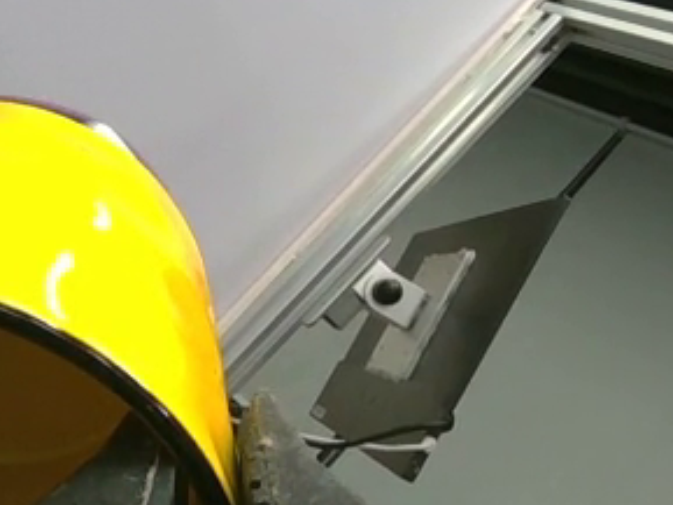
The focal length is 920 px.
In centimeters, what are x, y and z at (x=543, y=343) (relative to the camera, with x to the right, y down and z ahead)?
(58.2, 26.0, 268.0)

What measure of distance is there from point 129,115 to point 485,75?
1.068 feet

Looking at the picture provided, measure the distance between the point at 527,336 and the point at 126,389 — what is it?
105.68 inches

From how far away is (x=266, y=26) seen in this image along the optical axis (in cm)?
65.0

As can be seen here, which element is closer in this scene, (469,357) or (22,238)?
(22,238)

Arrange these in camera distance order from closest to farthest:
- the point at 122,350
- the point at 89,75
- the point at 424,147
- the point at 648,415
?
the point at 122,350 < the point at 89,75 < the point at 424,147 < the point at 648,415

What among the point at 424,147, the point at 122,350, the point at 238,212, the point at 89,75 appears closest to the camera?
the point at 122,350

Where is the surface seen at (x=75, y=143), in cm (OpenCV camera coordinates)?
(-4.4, -1.8, 15.0)

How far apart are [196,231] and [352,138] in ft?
0.51

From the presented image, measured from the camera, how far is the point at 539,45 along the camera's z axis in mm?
797

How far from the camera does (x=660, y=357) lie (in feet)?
8.33

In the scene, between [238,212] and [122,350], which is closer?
[122,350]

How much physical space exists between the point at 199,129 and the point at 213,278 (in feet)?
0.43

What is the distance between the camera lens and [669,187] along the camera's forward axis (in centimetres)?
292.4

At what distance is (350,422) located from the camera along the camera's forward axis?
74.5 cm

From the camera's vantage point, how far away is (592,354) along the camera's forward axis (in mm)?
2606

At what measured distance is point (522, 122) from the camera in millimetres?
3325

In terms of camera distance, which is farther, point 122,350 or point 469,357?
point 469,357

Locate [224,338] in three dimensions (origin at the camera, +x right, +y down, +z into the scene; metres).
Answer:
(-0.091, 0.069, 0.729)

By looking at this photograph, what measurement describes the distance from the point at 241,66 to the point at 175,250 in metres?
0.52

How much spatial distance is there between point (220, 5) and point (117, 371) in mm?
548

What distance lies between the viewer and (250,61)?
25.77 inches

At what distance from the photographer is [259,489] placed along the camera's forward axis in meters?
0.10
